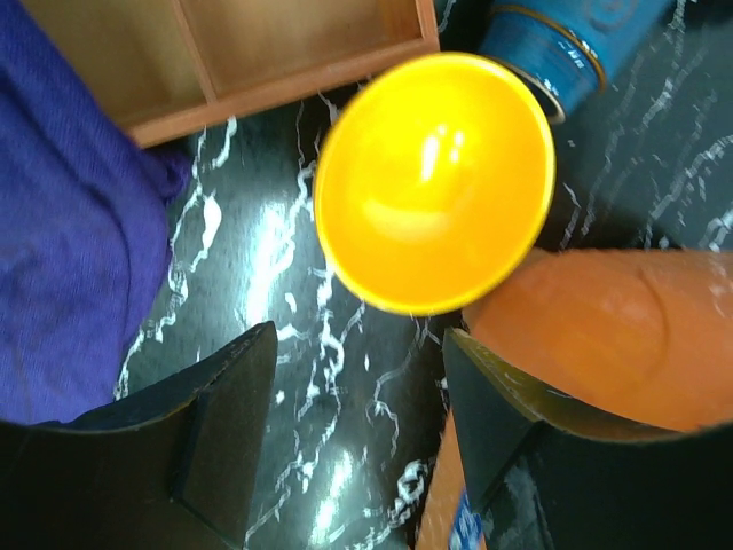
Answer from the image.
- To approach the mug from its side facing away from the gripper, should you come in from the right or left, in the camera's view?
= right
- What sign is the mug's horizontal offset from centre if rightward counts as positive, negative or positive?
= positive
